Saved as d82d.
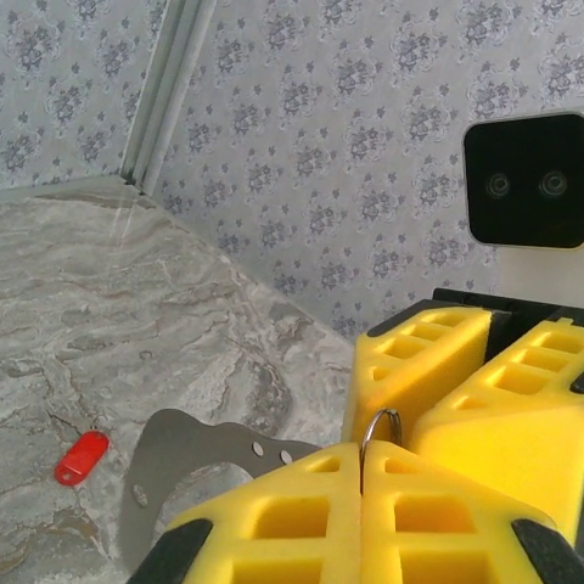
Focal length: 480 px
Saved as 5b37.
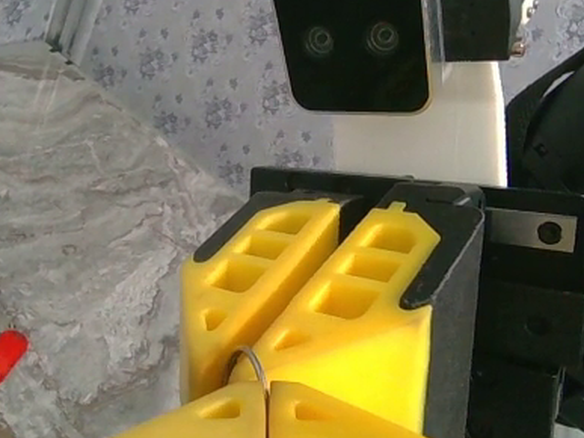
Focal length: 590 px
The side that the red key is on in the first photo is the left.
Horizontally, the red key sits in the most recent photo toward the left.
